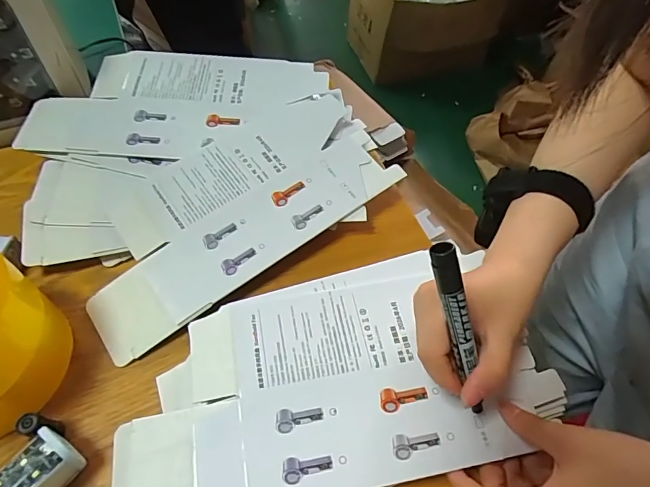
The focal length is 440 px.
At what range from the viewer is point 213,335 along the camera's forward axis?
0.326 metres

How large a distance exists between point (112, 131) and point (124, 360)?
0.723ft

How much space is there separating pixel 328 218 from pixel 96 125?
242mm

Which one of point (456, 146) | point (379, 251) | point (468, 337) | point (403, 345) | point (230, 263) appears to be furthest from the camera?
point (456, 146)

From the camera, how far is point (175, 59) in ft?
1.517

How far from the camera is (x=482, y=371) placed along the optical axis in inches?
10.30

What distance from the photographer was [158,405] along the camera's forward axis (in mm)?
322

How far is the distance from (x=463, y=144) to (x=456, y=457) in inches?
59.21

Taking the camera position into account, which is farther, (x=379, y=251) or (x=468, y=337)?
(x=379, y=251)

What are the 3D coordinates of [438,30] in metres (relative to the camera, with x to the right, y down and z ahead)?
(0.394, -0.742, 1.530)

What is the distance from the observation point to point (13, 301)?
1.017 ft

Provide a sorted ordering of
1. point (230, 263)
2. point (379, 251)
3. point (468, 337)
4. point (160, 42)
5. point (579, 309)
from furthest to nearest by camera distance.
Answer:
point (160, 42) > point (579, 309) > point (379, 251) > point (230, 263) > point (468, 337)

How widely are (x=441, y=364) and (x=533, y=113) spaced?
152.0 centimetres

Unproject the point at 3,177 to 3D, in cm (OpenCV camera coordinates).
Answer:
(-31.9, -6.5, 43.6)

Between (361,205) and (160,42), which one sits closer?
(361,205)

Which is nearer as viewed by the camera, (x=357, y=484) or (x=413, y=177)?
(x=357, y=484)

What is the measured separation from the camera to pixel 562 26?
5.656ft

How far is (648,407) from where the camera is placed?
40.3 centimetres

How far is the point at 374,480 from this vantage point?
10.78 inches

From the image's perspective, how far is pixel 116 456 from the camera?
0.916 ft

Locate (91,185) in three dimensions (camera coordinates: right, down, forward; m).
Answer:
(-0.212, -0.053, 0.400)

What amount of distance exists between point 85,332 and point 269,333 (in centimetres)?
15.4

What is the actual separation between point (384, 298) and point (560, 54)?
63.10 inches
